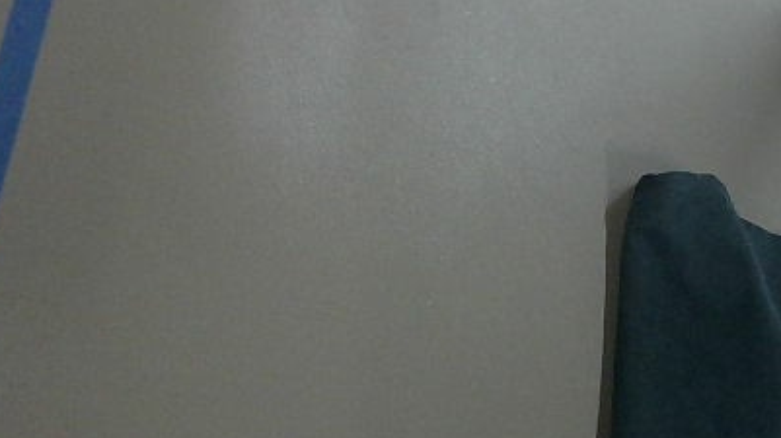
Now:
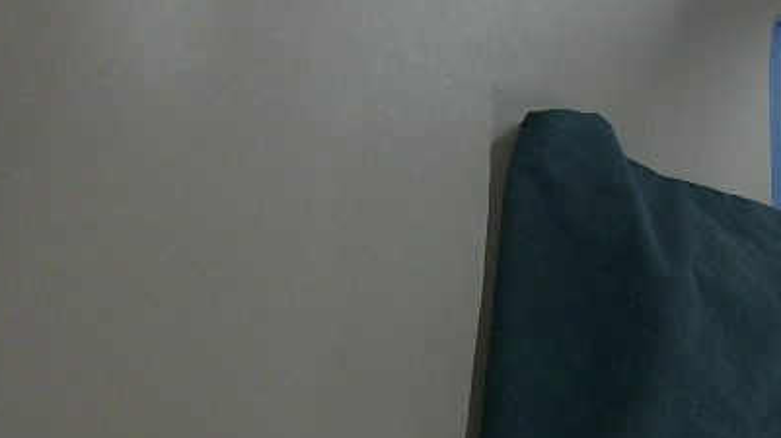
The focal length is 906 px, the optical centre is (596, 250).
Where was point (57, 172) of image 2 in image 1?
[198, 253]
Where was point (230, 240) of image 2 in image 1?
[362, 316]
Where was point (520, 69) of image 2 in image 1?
[632, 130]
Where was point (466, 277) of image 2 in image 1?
[587, 345]
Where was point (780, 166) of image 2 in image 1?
out of view
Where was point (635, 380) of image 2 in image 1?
out of view
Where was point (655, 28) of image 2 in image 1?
[760, 82]
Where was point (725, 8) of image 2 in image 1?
out of view
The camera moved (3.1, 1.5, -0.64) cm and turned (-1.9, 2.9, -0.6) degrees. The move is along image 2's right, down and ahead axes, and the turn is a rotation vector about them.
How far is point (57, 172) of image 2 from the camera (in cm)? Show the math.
In image 1: (198, 253)
Lens distortion: small
Corrected for the turn = (198, 253) rotated by (1.9, -2.9, 0.6) degrees = (142, 218)
Disparity in x = 142 − 57 = 85 px
Pixels from centre = 142 − 596 = -454 px
Depth = (focal length × move right − pixels from centre × move ahead) / disparity = (906 × 3.1 − (-454) × (-0.64)) / 85 = (2808.6 − 290.56) / 85 = 2518.04 / 85 = 29.6 cm
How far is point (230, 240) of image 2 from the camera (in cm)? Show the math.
In image 1: (362, 316)
Lens distortion: small
Corrected for the turn = (362, 316) rotated by (1.9, -2.9, 0.6) degrees = (312, 284)
Disparity in x = 312 − 230 = 82 px
Pixels from centre = 312 − 596 = -284 px
Depth = (focal length × move right − pixels from centre × move ahead) / disparity = (906 × 3.1 − (-284) × (-0.64)) / 82 = (2808.6 − 181.76) / 82 = 2626.84 / 82 = 32.0 cm
